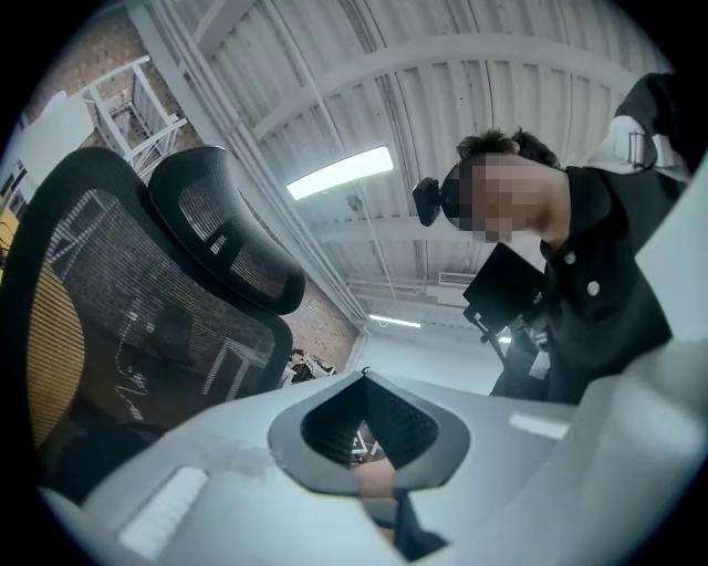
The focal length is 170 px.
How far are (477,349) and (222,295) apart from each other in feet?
13.693

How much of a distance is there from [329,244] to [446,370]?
3524 mm

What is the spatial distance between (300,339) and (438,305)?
262.8 centimetres

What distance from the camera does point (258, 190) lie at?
1.933m

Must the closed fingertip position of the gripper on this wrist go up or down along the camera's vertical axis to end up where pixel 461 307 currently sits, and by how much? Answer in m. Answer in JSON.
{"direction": "down", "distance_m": 0.331}

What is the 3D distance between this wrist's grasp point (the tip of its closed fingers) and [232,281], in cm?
28.1

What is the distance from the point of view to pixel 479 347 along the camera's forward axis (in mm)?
3009

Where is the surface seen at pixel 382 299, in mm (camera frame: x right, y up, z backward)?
(500, -276, -3320)

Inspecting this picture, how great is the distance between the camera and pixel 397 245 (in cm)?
237.8

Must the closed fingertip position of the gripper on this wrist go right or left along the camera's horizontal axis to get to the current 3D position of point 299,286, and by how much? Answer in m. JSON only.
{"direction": "left", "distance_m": 0.145}

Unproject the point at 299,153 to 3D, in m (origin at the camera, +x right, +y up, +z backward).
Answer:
(-0.720, 1.646, -1.695)

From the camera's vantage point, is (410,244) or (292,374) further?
(410,244)

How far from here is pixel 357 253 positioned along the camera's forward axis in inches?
113.85

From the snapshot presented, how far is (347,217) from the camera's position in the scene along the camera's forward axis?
2.337 m

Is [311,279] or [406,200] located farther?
[311,279]

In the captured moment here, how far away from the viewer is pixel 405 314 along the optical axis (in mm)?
3767

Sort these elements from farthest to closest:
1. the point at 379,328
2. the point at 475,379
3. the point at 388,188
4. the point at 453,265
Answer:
the point at 379,328
the point at 475,379
the point at 453,265
the point at 388,188

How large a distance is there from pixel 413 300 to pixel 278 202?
2760 mm

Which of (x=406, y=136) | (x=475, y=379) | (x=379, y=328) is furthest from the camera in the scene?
(x=379, y=328)

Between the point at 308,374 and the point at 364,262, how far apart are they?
205.0 cm

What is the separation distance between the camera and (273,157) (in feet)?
5.993

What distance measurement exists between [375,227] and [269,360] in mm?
2065

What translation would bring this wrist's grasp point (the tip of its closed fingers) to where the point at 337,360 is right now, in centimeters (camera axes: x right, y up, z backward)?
(-50.6, -190.2, -397.2)

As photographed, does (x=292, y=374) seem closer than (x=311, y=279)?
Yes

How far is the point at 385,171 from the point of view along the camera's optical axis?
1.137 m

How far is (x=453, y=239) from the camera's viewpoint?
1689mm

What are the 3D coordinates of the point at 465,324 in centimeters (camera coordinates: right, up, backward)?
(230.5, -83.8, -317.1)
